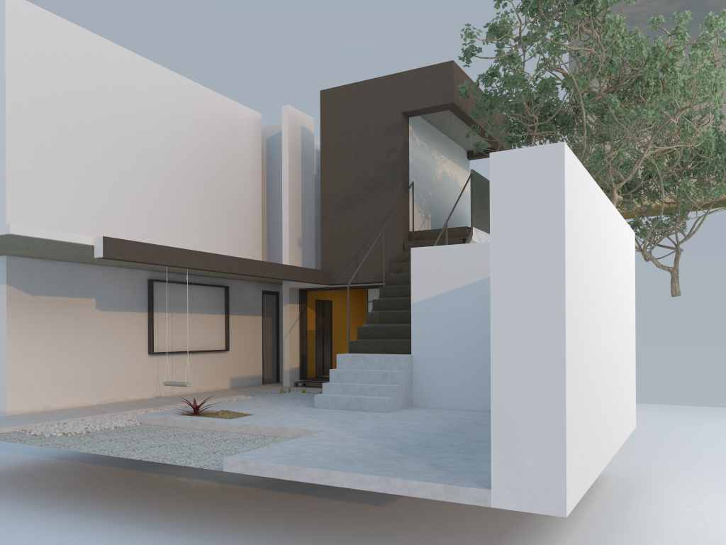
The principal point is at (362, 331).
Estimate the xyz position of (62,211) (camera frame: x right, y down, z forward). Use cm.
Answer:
(-446, -179, 929)

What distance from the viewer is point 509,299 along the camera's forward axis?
4103 mm

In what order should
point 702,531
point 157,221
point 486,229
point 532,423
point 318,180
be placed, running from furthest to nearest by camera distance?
point 318,180 → point 486,229 → point 157,221 → point 702,531 → point 532,423

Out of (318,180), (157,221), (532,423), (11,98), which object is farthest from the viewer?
(318,180)

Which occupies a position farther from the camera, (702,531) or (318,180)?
(318,180)

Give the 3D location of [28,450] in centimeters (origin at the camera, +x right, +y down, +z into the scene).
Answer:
(-520, 184, 974)

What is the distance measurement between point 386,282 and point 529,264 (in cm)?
665

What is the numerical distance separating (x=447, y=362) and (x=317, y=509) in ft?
10.1

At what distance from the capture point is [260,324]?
43.9ft

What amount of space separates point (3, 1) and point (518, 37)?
23.4ft

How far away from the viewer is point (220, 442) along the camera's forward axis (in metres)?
6.68

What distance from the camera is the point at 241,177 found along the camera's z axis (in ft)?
42.1

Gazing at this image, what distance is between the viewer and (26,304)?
879cm

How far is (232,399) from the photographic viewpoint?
35.0 ft

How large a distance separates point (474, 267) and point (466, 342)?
3.31ft

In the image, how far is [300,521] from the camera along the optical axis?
6.01 meters

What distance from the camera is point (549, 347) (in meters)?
3.98

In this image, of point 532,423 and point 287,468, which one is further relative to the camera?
point 287,468

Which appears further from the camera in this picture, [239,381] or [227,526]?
[239,381]

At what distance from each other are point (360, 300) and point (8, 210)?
848 centimetres

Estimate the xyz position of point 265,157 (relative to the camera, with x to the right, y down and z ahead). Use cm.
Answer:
(-221, -394, 1419)

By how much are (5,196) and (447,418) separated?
6644 millimetres

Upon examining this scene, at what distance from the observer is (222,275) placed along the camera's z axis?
38.5 ft
